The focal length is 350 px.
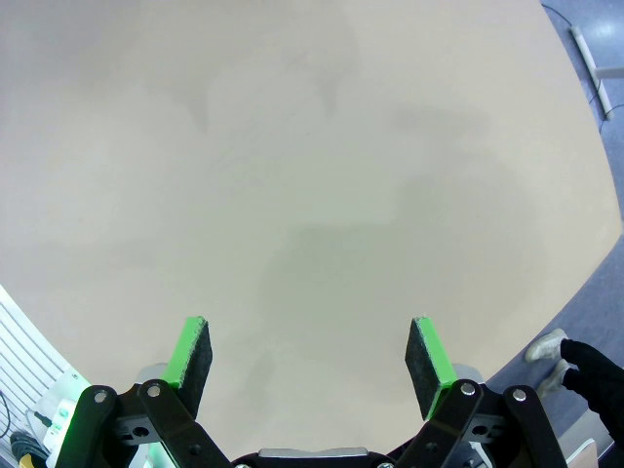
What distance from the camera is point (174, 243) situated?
0.259 m

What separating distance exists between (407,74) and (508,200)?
0.153 meters

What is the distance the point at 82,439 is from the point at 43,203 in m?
0.249

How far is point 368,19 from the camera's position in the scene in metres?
0.237

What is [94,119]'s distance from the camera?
22.3 centimetres

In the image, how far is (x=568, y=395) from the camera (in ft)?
5.740

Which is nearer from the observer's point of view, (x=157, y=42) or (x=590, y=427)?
(x=157, y=42)

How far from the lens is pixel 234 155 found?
9.84 inches

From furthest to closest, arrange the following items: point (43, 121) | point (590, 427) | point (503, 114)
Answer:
point (590, 427), point (503, 114), point (43, 121)

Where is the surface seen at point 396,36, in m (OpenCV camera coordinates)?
(0.067, -0.164, 0.245)

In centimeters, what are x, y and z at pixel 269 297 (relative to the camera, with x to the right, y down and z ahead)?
(-3.5, 4.6, 28.3)

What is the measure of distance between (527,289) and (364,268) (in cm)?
19.8

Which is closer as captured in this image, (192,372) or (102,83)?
(192,372)

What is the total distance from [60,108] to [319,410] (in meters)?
0.359

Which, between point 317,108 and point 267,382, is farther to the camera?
point 267,382

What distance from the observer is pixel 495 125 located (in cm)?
27.8

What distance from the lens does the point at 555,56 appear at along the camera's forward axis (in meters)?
0.269

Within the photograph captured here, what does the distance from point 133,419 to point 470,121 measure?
309 millimetres

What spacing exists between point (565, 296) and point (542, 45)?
290mm

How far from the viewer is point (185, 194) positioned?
0.251 metres

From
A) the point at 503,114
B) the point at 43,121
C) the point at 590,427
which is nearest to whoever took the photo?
the point at 43,121

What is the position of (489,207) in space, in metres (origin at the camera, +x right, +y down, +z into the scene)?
(0.163, -0.032, 0.298)

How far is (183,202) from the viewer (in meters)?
0.252
